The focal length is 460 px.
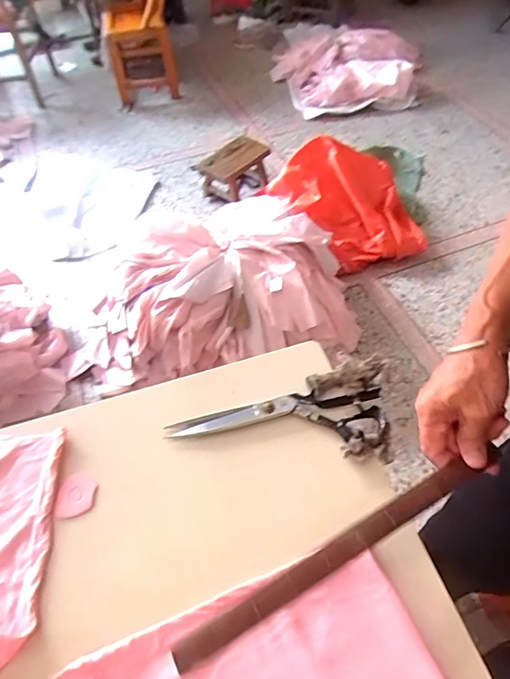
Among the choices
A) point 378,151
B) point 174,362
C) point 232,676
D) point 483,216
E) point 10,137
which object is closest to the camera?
point 232,676

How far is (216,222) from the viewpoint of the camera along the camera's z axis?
1.200 m

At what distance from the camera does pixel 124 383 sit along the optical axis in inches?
49.43

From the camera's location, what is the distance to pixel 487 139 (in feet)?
6.231

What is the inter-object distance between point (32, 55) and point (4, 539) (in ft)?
8.765

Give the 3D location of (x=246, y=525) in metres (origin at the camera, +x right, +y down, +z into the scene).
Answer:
(-0.008, 0.186, 0.461)

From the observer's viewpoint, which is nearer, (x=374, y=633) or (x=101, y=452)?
(x=374, y=633)

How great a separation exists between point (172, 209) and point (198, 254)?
682 mm

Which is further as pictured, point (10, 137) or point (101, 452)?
point (10, 137)

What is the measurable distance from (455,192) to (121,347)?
1.338 metres

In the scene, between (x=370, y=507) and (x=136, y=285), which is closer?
(x=370, y=507)

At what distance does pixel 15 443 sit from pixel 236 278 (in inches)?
28.09

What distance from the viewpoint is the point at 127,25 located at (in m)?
2.064

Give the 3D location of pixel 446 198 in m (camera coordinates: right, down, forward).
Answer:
(0.710, -0.522, 1.713)

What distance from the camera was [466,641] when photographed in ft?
1.230

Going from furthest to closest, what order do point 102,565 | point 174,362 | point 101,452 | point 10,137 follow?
point 10,137 > point 174,362 > point 101,452 > point 102,565

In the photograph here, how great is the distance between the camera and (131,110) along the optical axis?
7.288ft

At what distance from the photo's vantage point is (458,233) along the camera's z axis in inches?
63.06

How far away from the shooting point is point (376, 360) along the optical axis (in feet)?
1.695

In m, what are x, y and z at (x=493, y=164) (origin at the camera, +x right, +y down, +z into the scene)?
(0.937, -0.690, 1.817)

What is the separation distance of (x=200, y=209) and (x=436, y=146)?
3.318 feet

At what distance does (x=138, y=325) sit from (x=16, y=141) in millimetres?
1469

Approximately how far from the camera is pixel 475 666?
1.195 feet
